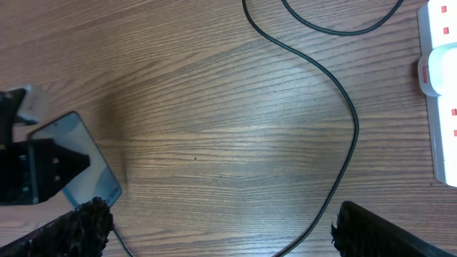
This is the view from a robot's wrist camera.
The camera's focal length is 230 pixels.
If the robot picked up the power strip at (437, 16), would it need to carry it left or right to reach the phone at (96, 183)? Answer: Left.
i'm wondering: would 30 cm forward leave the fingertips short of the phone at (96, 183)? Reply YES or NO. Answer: NO.
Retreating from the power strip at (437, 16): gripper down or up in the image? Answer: Down.
